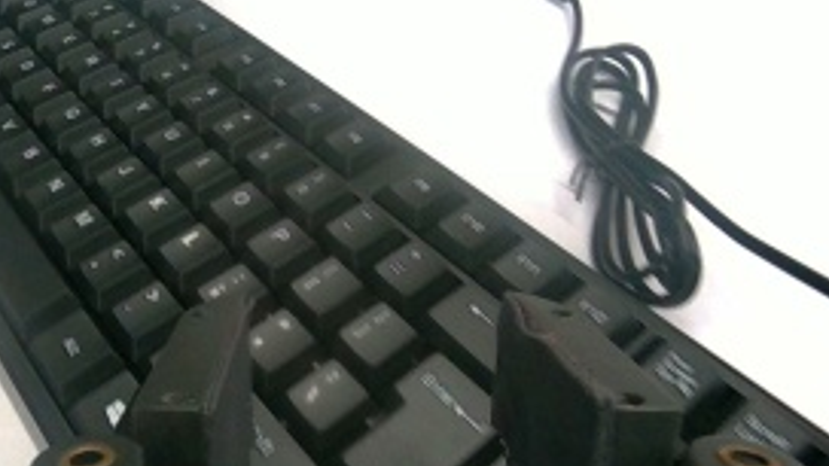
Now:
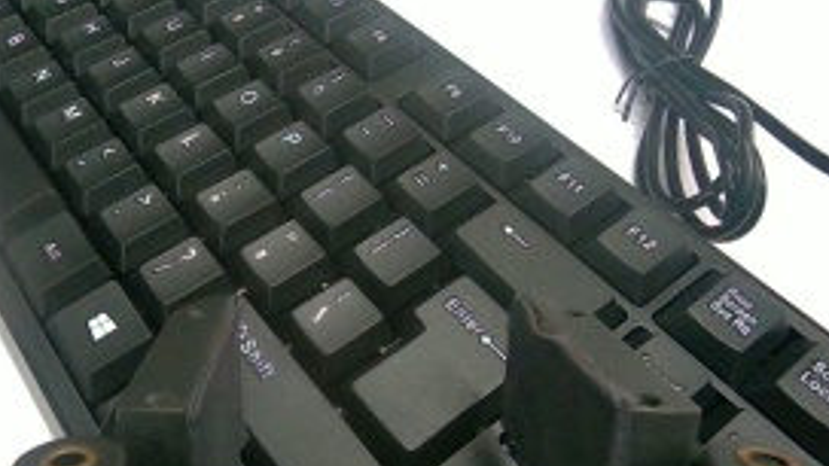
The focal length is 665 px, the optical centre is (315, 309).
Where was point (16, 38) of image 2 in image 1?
[31, 151]
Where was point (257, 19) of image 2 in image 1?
[246, 126]
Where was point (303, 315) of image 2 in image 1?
[296, 394]
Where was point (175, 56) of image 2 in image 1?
[174, 163]
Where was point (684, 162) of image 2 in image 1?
[633, 237]
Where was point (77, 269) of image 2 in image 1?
[94, 361]
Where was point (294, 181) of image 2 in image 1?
[284, 273]
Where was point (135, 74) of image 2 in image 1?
[139, 181]
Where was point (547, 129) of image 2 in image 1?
[506, 215]
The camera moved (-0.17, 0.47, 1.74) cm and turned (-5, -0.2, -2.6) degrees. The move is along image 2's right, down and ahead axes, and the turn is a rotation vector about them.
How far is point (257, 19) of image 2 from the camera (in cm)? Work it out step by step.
Match in image 1: (246, 126)
Lens distortion: small
With the camera's turn undone = (246, 126) rotated by (5, 0.2, 2.6) degrees = (256, 59)
Parallax in y = 59 − 19 = 40 px
Pixels from centre = 59 − 309 = -250 px
Depth = (focal length × move down − pixels from centre × move ahead) / parallax = (665 × 0.47 − (-250) × 1.74) / 40 = (312.55 − (-435)) / 40 = 747.55 / 40 = 18.7 cm
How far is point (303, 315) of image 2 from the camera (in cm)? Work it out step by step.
Match in image 1: (296, 394)
Lens distortion: small
With the camera's turn undone = (296, 394) rotated by (5, 0.2, 2.6) degrees = (296, 335)
Parallax in y = 335 − 315 = 20 px
Pixels from centre = 335 − 309 = 26 px
Depth = (focal length × move down − pixels from centre × move ahead) / parallax = (665 × 0.47 − 26 × 1.74) / 20 = (312.55 − 45.24) / 20 = 267.31 / 20 = 13.4 cm
